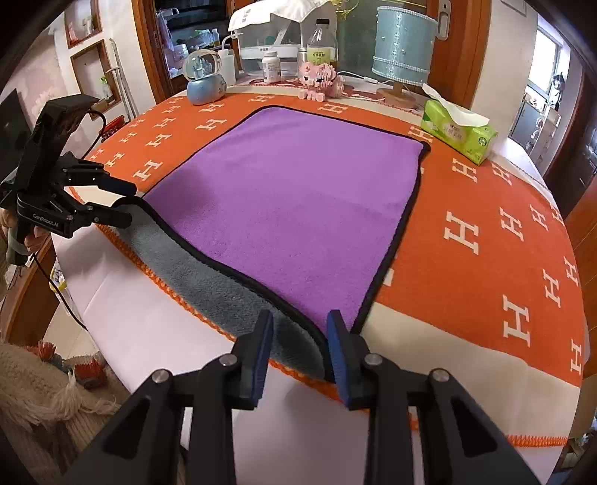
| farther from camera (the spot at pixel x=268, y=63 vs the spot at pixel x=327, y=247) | the spot at pixel x=268, y=63 |
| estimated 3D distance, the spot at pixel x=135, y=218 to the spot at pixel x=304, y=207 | 18.0cm |
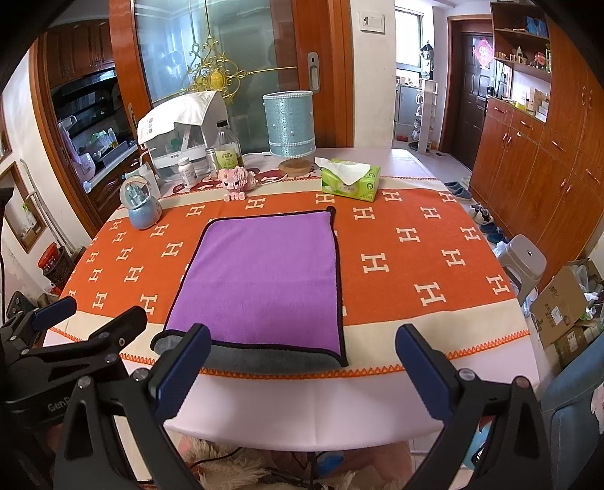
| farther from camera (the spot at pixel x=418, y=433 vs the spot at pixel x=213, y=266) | the spot at pixel x=213, y=266 |
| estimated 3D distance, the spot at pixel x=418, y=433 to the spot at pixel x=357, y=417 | 9.0cm |
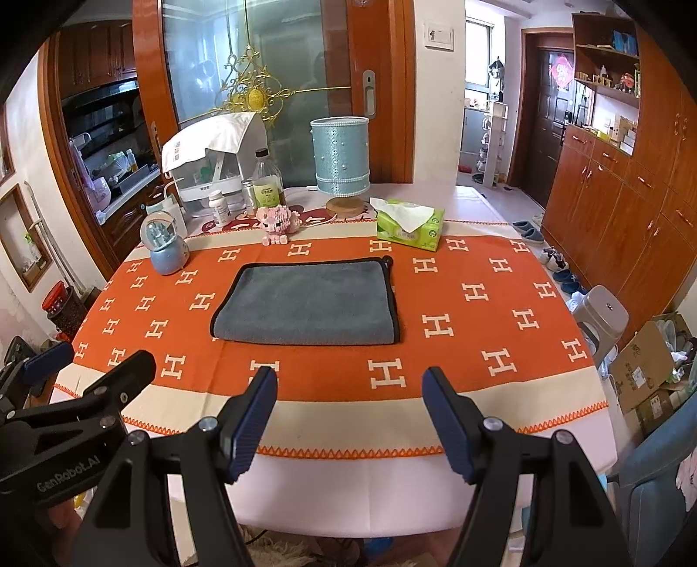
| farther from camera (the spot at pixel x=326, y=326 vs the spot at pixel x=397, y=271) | the spot at pixel x=397, y=271 |
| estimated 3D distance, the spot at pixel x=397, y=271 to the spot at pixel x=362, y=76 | 60.6cm |
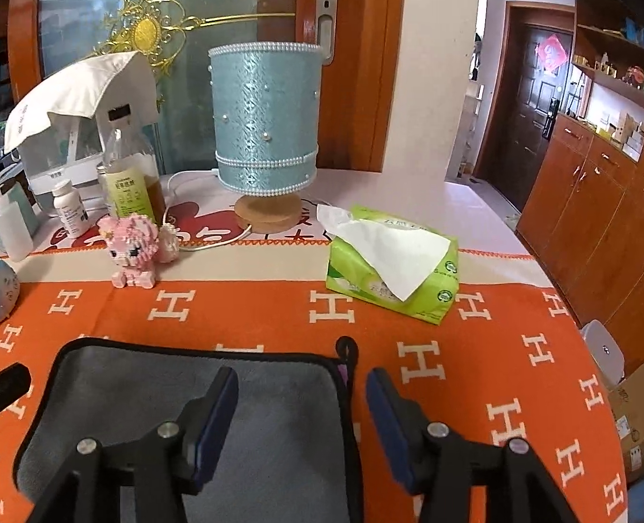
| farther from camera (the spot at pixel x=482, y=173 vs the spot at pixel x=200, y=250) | the spot at pixel x=482, y=173 |
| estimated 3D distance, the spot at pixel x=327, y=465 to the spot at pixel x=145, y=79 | 64.5cm |
